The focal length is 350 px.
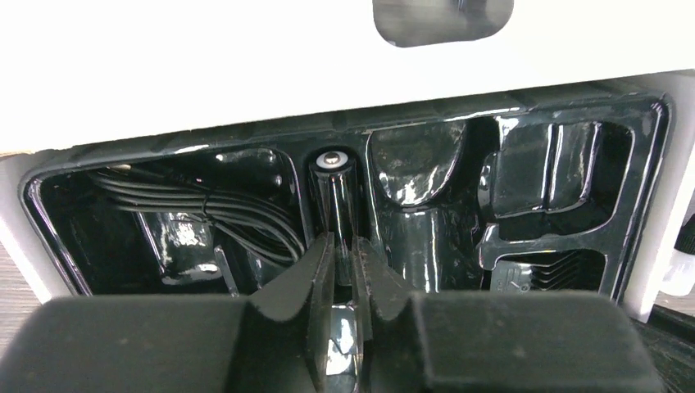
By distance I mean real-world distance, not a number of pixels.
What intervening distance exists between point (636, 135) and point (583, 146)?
0.69 inches

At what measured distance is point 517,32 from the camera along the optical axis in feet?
0.372

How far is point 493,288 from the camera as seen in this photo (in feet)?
0.582

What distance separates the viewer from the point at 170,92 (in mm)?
114

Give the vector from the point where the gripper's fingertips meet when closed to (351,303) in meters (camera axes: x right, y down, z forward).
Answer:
(0.005, 0.033, 0.023)

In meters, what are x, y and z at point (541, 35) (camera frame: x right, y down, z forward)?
(0.063, -0.053, 0.114)

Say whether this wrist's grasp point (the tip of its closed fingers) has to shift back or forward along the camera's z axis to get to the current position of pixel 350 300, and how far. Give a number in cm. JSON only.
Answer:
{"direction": "forward", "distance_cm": 2.3}

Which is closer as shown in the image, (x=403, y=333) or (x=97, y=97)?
(x=403, y=333)

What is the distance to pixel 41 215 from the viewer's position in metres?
0.138

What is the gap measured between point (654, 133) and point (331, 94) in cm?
12.6

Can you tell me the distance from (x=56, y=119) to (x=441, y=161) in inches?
5.90

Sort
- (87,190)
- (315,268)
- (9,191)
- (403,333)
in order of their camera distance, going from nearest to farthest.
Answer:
(403,333) < (315,268) < (9,191) < (87,190)

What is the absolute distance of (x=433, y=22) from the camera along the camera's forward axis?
11.3 centimetres

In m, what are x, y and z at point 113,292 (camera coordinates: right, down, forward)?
(-0.112, 0.046, 0.168)

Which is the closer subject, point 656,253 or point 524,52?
point 524,52

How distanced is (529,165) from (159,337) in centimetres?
15.9

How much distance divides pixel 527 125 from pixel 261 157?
11.1 cm

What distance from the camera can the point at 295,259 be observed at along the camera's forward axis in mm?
158

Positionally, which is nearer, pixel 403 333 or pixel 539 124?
pixel 403 333

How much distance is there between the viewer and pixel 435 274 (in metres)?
0.198

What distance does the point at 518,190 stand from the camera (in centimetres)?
16.0

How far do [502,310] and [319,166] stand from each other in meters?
0.111

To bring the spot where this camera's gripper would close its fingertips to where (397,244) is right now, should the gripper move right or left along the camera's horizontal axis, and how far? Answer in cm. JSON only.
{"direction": "right", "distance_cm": 2.9}

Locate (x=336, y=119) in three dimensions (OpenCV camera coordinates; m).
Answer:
(-0.004, -0.029, 0.131)

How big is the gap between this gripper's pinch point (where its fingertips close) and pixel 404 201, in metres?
0.046

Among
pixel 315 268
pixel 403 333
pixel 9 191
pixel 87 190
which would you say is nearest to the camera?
pixel 403 333

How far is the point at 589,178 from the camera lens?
0.156 metres
